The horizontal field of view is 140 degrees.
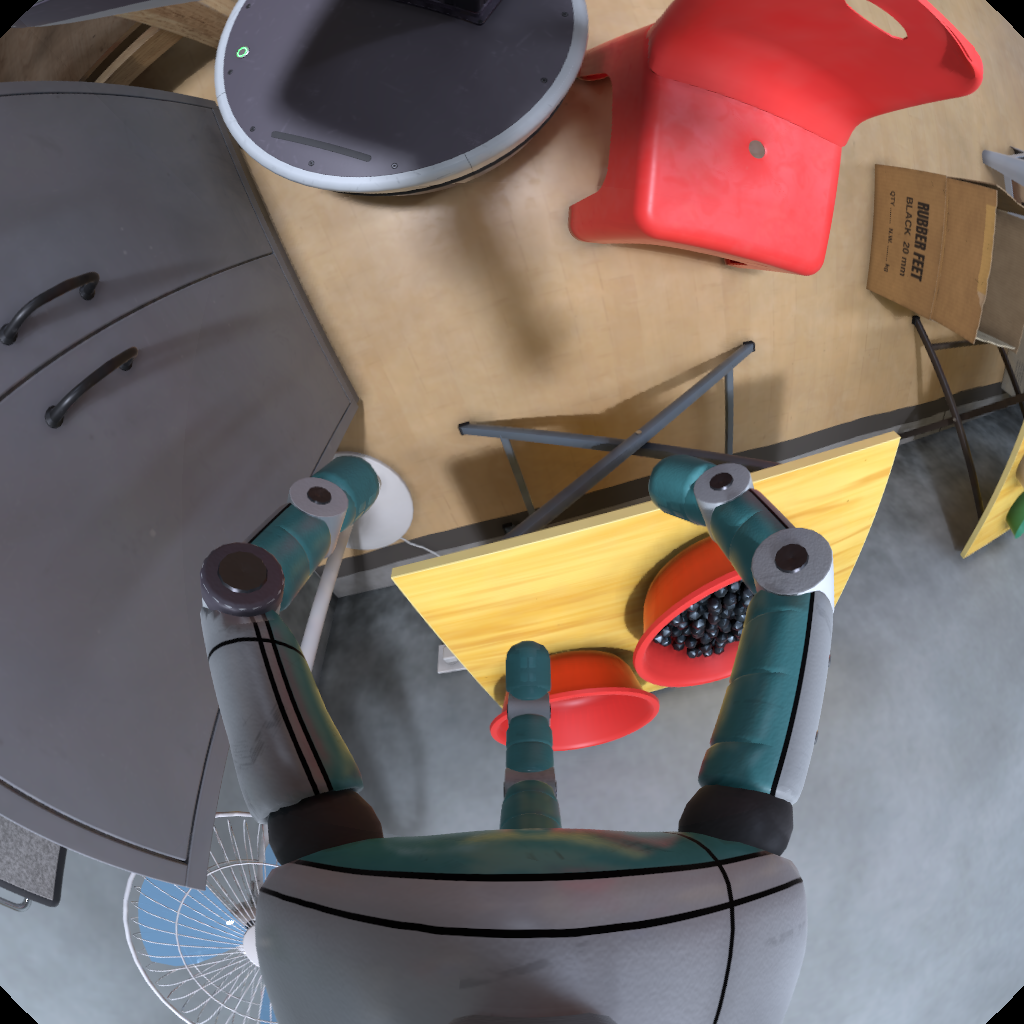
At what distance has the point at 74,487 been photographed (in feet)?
0.707

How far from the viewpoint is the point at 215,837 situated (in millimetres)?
522

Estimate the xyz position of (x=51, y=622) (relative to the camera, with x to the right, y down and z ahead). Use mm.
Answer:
(-347, 83, 170)

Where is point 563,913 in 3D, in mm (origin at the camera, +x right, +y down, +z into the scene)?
(4, 29, 20)

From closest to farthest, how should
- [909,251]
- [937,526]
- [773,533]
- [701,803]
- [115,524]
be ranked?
[701,803]
[773,533]
[115,524]
[909,251]
[937,526]

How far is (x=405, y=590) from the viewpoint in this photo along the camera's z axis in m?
0.524

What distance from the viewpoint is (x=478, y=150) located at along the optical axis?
391 millimetres

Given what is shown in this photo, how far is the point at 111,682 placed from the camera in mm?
210

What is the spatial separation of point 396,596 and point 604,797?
32.91 inches

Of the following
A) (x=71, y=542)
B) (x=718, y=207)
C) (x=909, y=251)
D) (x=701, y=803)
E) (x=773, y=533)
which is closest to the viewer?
(x=701, y=803)

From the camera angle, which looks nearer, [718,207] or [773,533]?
[773,533]

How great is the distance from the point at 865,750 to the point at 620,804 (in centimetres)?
51.8

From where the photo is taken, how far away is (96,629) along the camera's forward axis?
0.696ft

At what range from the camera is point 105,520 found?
246 mm

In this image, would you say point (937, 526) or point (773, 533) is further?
point (937, 526)

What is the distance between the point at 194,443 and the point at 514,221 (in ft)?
2.106

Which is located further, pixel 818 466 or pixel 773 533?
pixel 818 466

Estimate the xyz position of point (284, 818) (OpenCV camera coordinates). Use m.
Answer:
(-0.028, 0.038, 0.037)

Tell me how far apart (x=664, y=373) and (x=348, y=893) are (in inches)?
38.46

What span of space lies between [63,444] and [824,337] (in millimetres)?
1358

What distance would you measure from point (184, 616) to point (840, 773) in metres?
1.058

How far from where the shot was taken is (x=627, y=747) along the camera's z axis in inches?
29.04

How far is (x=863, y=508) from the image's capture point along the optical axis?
1.588 ft
